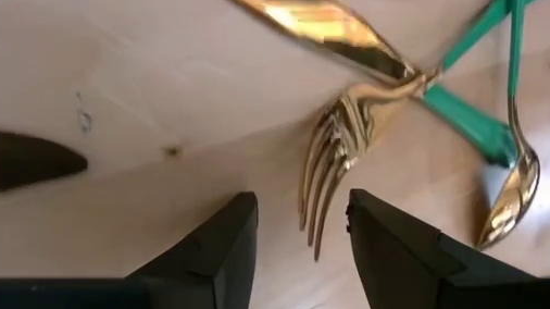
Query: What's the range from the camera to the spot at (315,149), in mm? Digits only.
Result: 120
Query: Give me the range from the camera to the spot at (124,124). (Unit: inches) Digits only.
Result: 3.4
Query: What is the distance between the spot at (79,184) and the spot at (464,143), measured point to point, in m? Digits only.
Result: 0.167
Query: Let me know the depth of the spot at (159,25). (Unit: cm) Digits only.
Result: 8.5
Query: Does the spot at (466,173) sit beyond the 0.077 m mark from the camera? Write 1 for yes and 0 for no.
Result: 1
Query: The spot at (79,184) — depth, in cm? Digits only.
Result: 8.3
